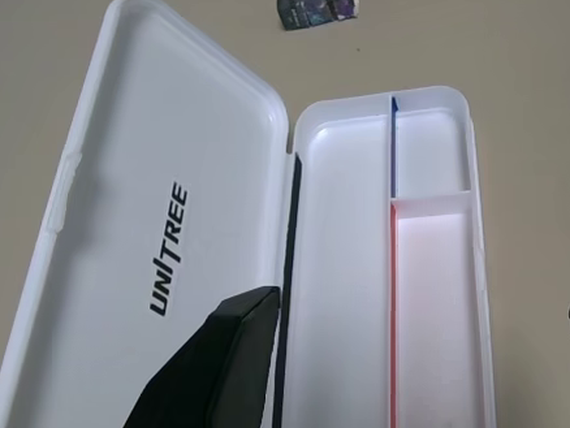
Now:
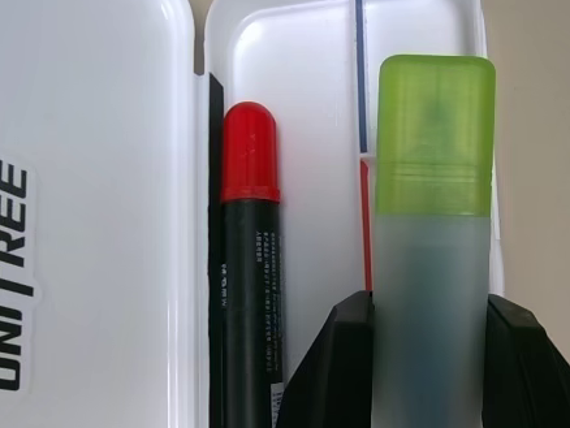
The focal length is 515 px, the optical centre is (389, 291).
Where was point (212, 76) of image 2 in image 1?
[297, 155]
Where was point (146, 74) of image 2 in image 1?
[256, 151]
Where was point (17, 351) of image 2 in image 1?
[167, 292]
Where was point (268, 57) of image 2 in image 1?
[332, 148]
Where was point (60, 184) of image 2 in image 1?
[203, 202]
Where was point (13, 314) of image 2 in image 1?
[168, 270]
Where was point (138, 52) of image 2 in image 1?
[254, 138]
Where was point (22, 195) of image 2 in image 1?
[183, 204]
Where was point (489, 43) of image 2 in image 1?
[477, 139]
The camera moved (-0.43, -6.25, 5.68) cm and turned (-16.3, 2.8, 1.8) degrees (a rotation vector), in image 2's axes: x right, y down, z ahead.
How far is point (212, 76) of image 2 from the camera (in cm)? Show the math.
Match in image 1: (297, 155)
Lens distortion: small
Corrected for the turn = (297, 155) rotated by (16.3, -2.8, -1.8) degrees = (250, -18)
Disparity in y = -18 - 76 = -94 px
Pixels from centre = -18 - 291 = -309 px
Depth = (focal length · move down - pixels from centre · move ahead) / disparity = (515 · (-6.25) - (-309) · 5.68) / (-94) = (-3218.75 - (-1755.12)) / (-94) = -1463.63 / (-94) = 15.6 cm
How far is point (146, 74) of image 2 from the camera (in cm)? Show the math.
Match in image 1: (256, 151)
Lens distortion: small
Corrected for the turn = (256, 151) rotated by (16.3, -2.8, -1.8) degrees = (202, -23)
Disparity in y = -23 - 74 = -97 px
Pixels from centre = -23 - 291 = -314 px
Depth = (focal length · move down - pixels from centre · move ahead) / disparity = (515 · (-6.25) - (-314) · 5.68) / (-97) = (-3218.75 - (-1783.52)) / (-97) = -1435.23 / (-97) = 14.8 cm
